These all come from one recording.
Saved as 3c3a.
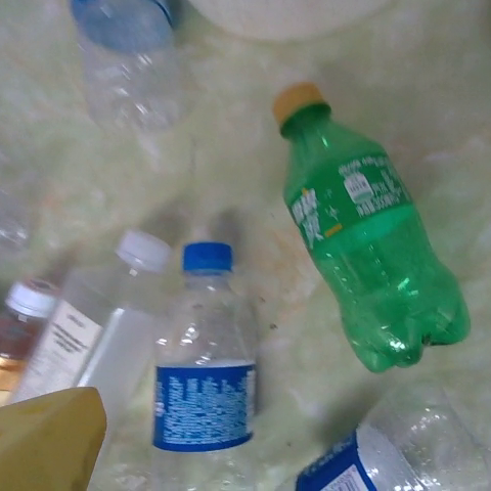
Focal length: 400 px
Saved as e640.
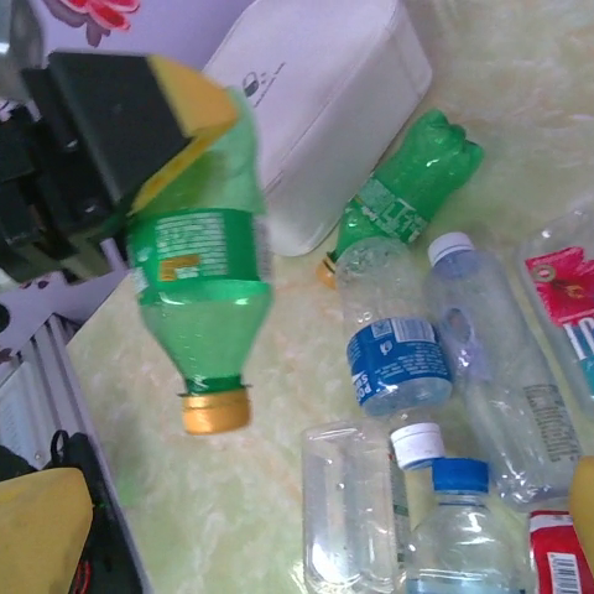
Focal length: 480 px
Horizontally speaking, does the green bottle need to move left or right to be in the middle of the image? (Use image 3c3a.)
Left.
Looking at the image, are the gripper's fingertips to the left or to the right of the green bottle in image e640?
Left.
